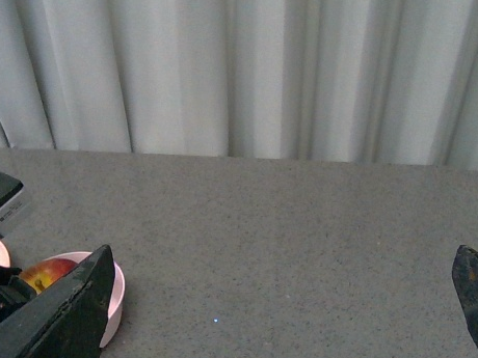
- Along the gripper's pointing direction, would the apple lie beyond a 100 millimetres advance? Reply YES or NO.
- YES
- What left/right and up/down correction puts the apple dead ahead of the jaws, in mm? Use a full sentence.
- Relative to where the gripper currently aims, the apple lies 205 millimetres to the left and 232 millimetres down.
